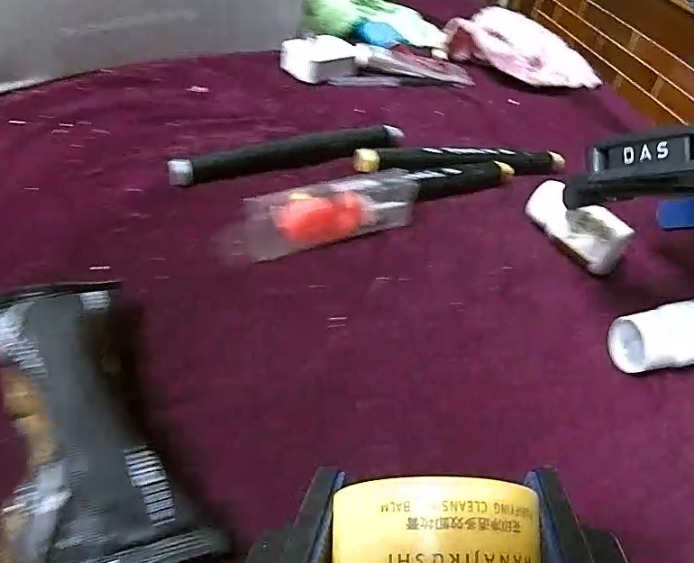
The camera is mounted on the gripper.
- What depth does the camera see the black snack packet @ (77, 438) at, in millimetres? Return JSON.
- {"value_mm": 155}
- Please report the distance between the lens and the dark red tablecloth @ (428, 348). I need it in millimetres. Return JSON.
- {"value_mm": 247}
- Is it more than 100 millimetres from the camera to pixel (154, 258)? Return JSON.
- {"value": true}
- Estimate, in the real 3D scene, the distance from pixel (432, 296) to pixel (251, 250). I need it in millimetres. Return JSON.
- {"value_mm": 92}
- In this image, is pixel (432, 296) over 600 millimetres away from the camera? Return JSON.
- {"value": false}
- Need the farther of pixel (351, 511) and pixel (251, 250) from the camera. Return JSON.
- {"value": "pixel (251, 250)"}
